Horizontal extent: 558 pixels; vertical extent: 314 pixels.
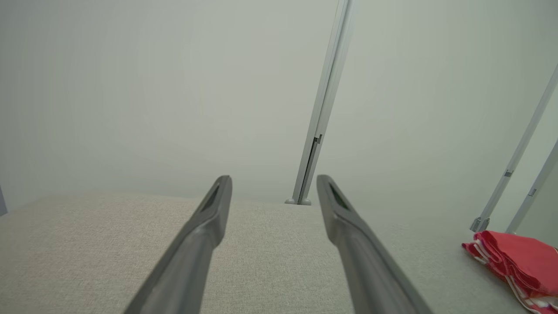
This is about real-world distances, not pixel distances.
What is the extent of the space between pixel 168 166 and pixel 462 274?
0.733 meters

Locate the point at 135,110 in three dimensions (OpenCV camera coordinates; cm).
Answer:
(-38.8, -11.2, 58.2)

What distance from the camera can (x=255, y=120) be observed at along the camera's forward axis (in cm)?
66.3

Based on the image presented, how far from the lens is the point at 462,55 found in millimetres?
714

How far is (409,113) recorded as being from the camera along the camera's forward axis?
0.764m

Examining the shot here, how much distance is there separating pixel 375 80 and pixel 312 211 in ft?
1.637

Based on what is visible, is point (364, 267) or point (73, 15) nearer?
point (364, 267)

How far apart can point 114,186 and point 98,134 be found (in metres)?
0.160

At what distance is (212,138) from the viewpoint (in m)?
0.652

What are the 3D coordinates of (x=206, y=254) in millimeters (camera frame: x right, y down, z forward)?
(-24, 34, 72)

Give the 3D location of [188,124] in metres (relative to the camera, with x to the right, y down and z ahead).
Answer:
(-0.259, -0.079, 0.624)

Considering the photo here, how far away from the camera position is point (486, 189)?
94.3 cm

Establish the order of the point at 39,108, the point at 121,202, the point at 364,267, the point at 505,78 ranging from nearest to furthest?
1. the point at 364,267
2. the point at 121,202
3. the point at 39,108
4. the point at 505,78

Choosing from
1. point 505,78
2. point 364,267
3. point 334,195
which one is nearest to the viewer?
point 364,267

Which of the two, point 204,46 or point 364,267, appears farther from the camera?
point 204,46

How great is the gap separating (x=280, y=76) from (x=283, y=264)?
20.16 inches

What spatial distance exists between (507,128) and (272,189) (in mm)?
1012

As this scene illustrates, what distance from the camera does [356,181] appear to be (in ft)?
2.708

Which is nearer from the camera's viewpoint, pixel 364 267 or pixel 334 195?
pixel 364 267

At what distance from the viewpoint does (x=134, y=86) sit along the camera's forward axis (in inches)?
22.09

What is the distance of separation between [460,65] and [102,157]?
1195mm

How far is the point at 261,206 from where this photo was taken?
46.1 centimetres

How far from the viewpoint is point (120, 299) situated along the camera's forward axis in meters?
0.212
